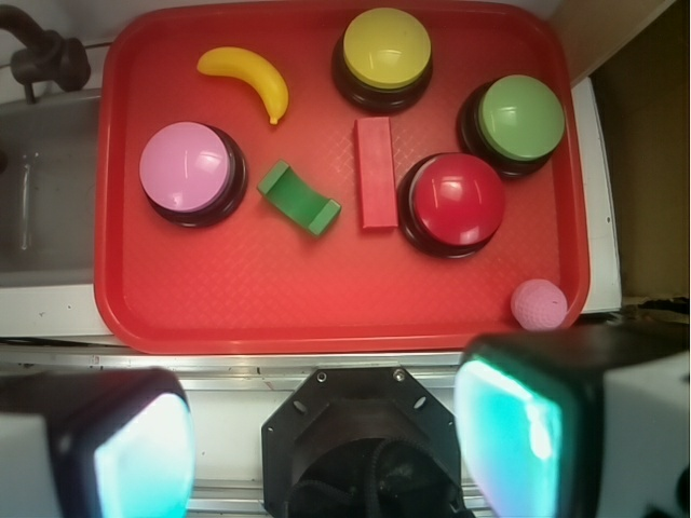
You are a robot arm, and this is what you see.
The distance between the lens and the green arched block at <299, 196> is 28.2 cm.
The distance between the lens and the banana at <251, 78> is 29.2 cm.
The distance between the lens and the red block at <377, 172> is 28.4 cm.
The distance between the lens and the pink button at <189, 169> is 26.5 cm.
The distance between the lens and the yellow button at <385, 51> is 27.1 cm.
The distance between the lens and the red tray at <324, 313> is 29.2 cm.
